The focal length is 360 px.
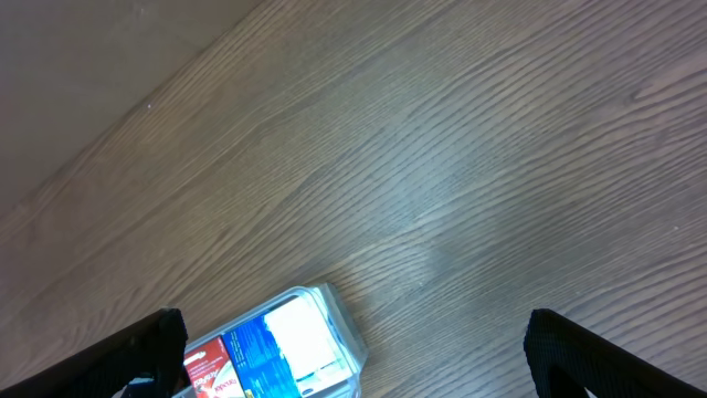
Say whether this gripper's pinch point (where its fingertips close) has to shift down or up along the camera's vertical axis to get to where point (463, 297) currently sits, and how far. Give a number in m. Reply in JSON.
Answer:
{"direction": "down", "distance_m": 0.084}

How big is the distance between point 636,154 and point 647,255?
0.11 metres

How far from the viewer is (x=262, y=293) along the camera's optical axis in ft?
1.63

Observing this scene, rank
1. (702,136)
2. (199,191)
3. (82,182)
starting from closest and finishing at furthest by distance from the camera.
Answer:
(702,136) → (199,191) → (82,182)

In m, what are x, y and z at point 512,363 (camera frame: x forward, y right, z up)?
(0.405, 0.184, -0.189)

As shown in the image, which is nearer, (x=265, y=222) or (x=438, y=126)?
(x=438, y=126)

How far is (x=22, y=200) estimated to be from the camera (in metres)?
0.64

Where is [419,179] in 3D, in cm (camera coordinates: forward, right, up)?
(44.1, 8.5, 2.2)

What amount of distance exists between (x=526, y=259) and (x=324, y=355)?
0.847 ft

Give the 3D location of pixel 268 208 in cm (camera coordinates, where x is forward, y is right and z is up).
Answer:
(49.9, -11.3, -1.5)

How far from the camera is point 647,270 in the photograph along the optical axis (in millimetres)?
371

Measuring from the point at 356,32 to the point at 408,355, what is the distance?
0.42 m

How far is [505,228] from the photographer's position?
41.2cm

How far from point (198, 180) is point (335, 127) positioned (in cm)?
22.5

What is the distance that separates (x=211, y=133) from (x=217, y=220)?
0.13 meters

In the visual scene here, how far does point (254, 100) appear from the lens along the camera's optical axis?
509 mm

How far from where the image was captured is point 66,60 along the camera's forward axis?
434 mm

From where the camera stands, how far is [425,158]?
44.0 cm

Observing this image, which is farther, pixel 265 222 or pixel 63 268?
pixel 63 268

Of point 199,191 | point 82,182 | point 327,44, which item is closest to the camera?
point 327,44

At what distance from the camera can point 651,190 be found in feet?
1.22

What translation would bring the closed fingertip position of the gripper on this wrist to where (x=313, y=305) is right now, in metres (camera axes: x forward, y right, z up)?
(0.329, -0.044, -0.093)

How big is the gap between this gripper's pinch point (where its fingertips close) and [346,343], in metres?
0.35

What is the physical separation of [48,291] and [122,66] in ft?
1.38

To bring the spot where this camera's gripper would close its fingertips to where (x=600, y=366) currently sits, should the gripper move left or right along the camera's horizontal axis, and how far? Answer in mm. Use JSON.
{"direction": "right", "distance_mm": 47}

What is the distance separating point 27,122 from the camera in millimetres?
489

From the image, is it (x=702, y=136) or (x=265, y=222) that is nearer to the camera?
(x=702, y=136)
